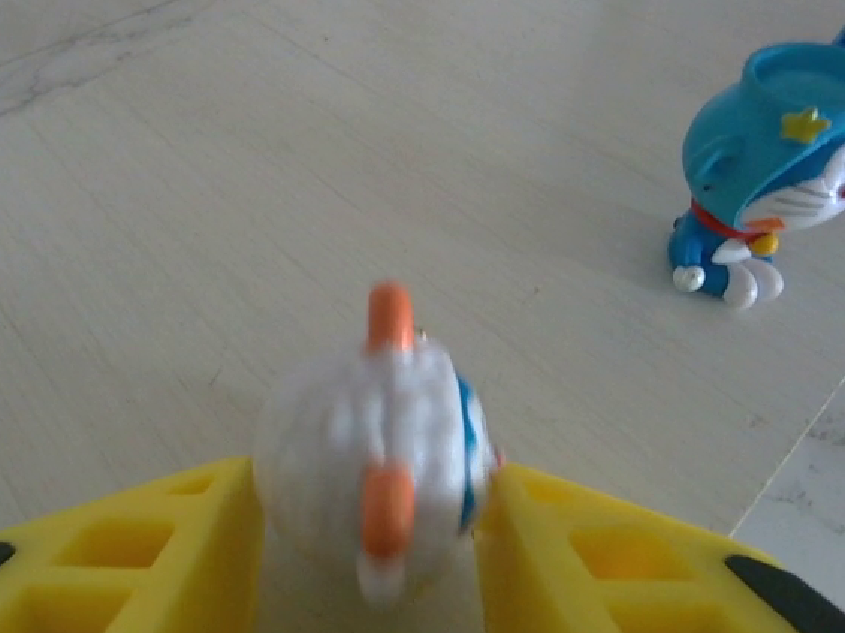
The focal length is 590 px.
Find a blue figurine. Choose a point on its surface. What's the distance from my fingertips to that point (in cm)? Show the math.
Where the fingertips would meet: pixel (370, 491), depth ≈ 9.5 cm
Blue figurine: pixel (761, 177), depth ≈ 9.6 cm
Forward = object depth - fingertip depth = 9.6 - 9.5 = 0.1 cm
Right of the fingertips ≈ 6.5 cm
Down from the fingertips ≈ -5.1 cm
Total distance = √(forward² + right² + down²) = √(0.1² + 6.5² + (-5.1)²) = 8.3 cm
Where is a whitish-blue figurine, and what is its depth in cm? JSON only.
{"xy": [368, 460], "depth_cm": 6.7}
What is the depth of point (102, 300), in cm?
12.9
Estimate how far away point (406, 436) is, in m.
0.067
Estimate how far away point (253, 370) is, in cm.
11.7
